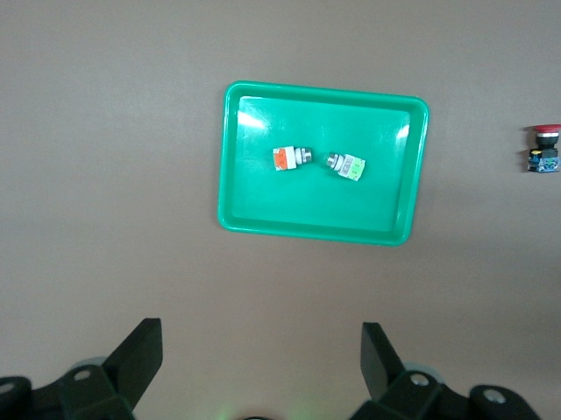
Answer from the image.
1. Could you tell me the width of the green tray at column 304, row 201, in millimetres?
Around 338 mm, I'd say.
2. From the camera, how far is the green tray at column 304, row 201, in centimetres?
Maybe 61.1 cm.
